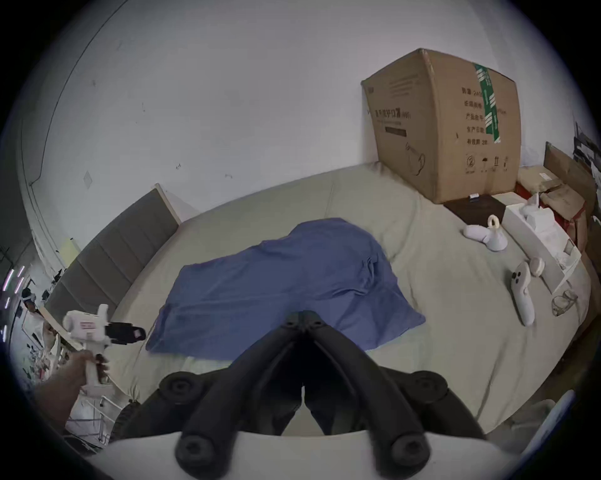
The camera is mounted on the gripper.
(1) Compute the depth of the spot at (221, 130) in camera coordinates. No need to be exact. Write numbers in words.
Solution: Eighty-seven centimetres
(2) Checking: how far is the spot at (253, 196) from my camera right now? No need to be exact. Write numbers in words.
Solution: One hundred four centimetres
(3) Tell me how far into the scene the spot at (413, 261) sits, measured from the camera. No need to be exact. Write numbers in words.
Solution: Thirty-four centimetres
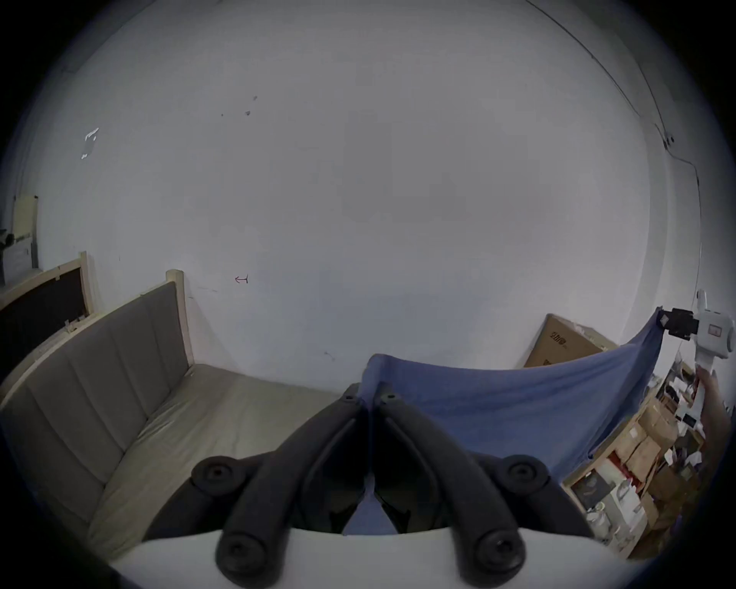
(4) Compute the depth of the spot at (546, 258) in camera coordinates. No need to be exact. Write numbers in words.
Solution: Sixty-nine centimetres
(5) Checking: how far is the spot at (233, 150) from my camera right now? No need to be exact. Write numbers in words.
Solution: Fifty centimetres
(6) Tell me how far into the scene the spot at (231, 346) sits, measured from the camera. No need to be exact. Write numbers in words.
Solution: Seventy-two centimetres
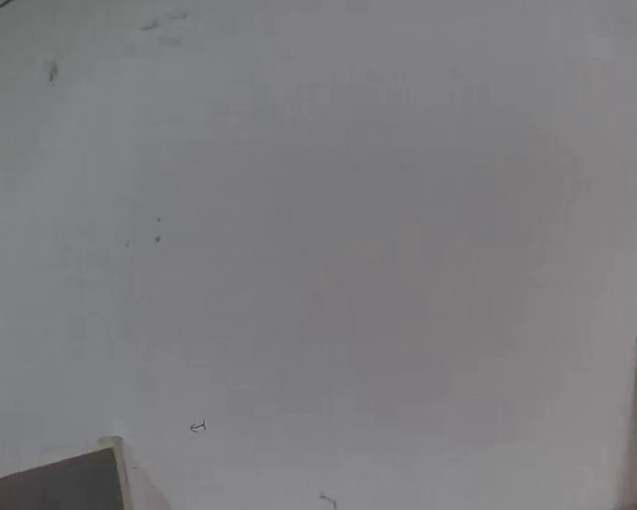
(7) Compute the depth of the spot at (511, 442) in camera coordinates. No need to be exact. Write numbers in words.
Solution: Ninety-four centimetres
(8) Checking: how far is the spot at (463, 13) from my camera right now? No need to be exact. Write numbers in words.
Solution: One hundred thirty centimetres
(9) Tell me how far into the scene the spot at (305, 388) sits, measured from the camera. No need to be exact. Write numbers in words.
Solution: One hundred five centimetres
